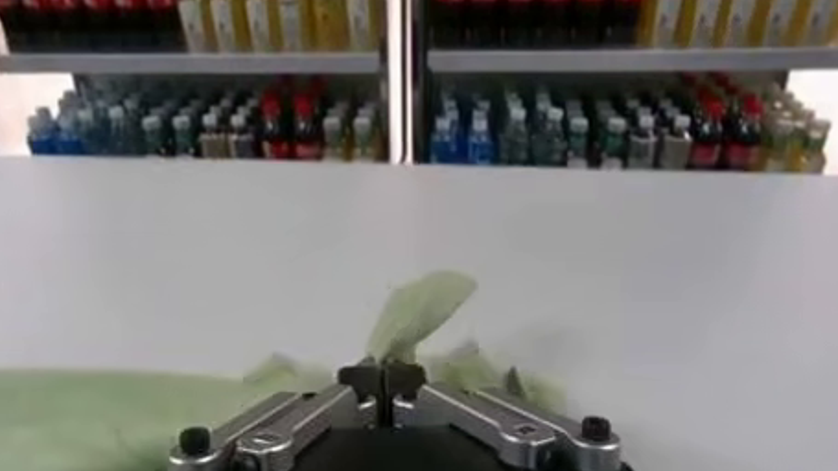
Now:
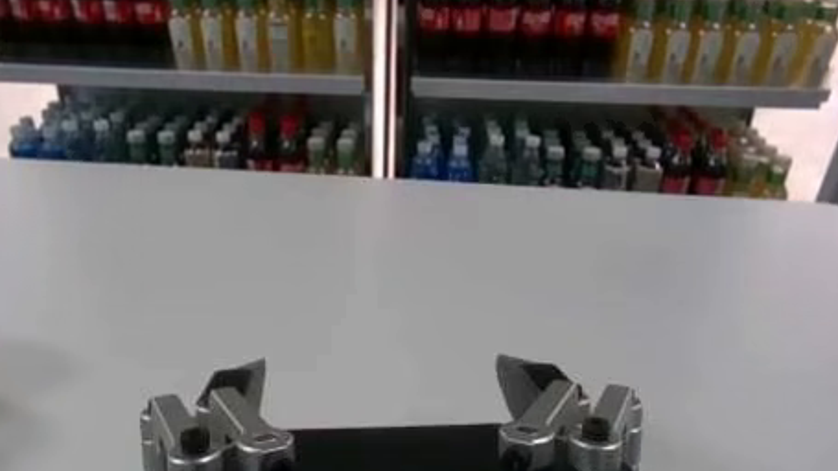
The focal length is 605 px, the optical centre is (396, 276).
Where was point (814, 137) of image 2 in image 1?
out of view
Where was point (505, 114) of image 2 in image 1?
[526, 86]
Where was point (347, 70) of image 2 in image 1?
[361, 47]
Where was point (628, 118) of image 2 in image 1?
[655, 86]
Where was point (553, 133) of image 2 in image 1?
[576, 104]
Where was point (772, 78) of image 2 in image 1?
[810, 37]
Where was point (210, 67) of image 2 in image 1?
[223, 49]
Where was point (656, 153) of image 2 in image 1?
[685, 122]
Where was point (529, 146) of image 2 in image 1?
[551, 119]
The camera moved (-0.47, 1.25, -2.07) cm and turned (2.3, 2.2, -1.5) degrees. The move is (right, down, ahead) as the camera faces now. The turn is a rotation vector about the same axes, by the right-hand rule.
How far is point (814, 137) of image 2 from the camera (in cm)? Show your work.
Same point in image 1: out of view, so can't triangulate
Estimated depth ≈ 163.4 cm
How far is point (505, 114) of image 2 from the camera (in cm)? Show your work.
Same point in image 1: (526, 86)
Lens distortion: small
Corrected for the turn = (526, 86) rotated by (-2.3, -2.2, 1.5) degrees = (505, 117)
Shift in y = 117 - 114 = 3 px, too small to triangulate
Estimated depth ≈ 151.8 cm
